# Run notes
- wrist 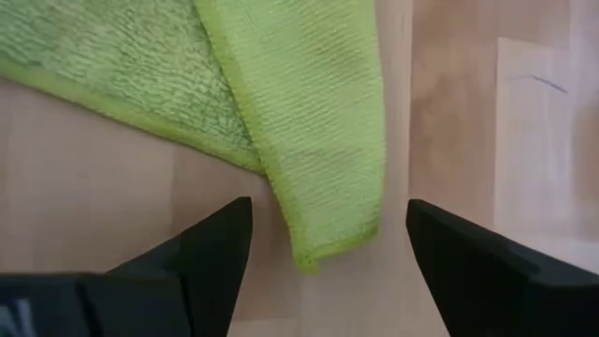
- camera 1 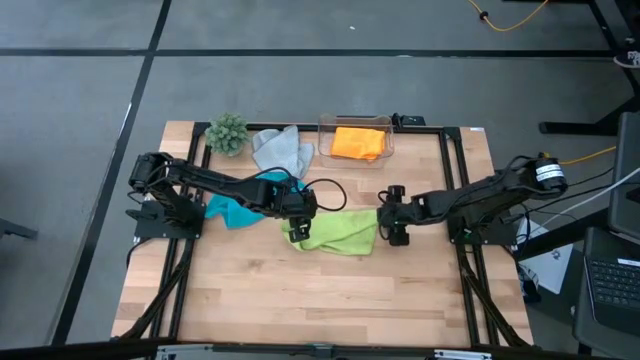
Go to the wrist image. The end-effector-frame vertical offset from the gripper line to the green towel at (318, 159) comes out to 0.8 inches up.
